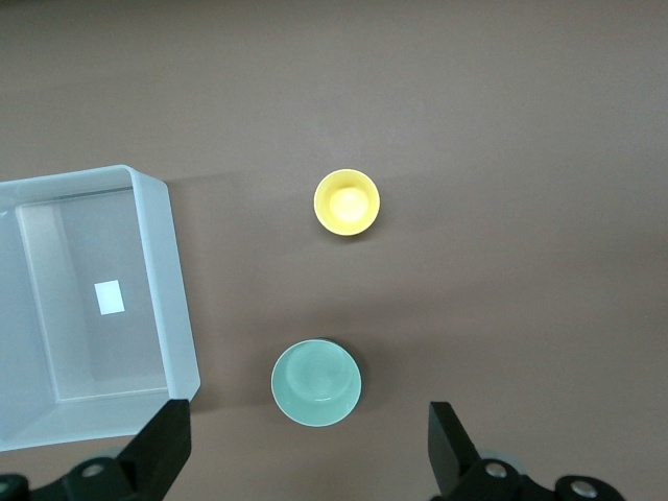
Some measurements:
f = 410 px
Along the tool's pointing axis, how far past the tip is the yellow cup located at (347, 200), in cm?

37.4 cm along the approach axis.

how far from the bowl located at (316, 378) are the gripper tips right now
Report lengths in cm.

43.0 cm.

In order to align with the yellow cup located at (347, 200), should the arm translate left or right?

I'd say right.

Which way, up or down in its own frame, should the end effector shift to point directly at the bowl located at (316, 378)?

For pointing at the bowl located at (316, 378), the required vertical shift in the end effector's frame is down.

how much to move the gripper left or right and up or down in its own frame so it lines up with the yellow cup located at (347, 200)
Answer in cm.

It's 2.2 cm to the right and 10.0 cm up in the gripper's frame.

